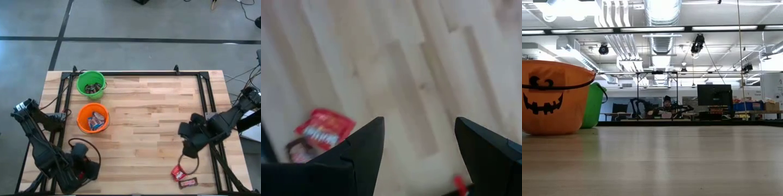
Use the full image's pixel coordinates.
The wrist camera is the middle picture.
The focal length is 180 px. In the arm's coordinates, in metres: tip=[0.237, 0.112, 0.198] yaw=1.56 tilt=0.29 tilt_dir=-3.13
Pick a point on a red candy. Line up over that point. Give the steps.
Red candy: at (324, 129)
Where the gripper would land: (415, 99)
Gap right in the image ≈ -0.153 m
Gap up in the image ≈ -0.049 m
Image right, in the arm's axes = (cos(yaw), sin(yaw)) = (cos(1.56), sin(1.56)) = (0.011, 1.000)
Image up, in the arm's axes = (-sin(yaw), cos(yaw)) = (-1.000, 0.011)
Move = gap right × image right + gap up × image up = -0.153 × (0.011, 1.000) + (-0.049) × (-1.000, 0.011) = (0.047, -0.154) m
Goal = tip + move = (0.237, 0.112) + (0.047, -0.154) = (0.284, -0.042) m
Distance to move = √(0.047² + (-0.154)²) = 0.161 m
Already lined up (within 0.02 m)? 0.161 ≥ 0.02, so no
